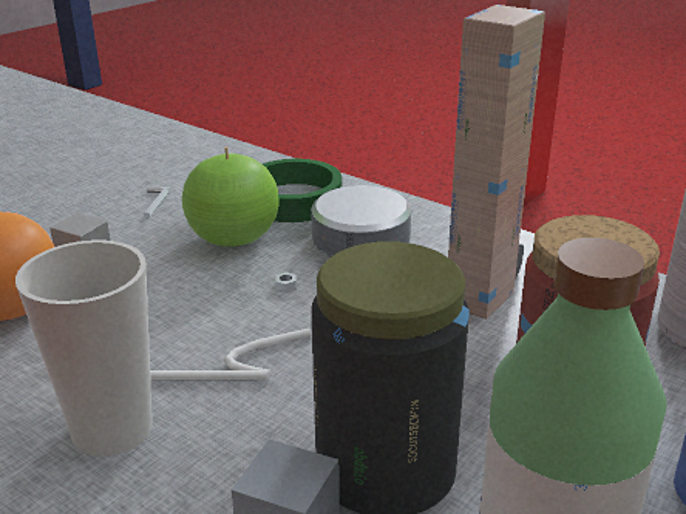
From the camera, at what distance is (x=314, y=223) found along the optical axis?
0.71m

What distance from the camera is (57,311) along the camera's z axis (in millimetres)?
436

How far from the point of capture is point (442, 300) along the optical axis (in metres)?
0.40

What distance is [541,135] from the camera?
2.12m

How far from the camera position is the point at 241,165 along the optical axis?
692mm

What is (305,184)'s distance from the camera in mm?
835

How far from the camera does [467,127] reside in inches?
22.26

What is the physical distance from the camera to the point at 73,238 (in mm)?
679

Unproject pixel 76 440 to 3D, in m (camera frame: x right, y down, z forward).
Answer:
(-0.159, 0.110, 0.498)

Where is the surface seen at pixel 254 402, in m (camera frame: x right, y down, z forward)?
(-0.058, 0.094, 0.541)

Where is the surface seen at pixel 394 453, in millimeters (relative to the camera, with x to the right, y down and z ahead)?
(26, 99, 424)

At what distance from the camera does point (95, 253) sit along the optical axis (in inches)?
19.44
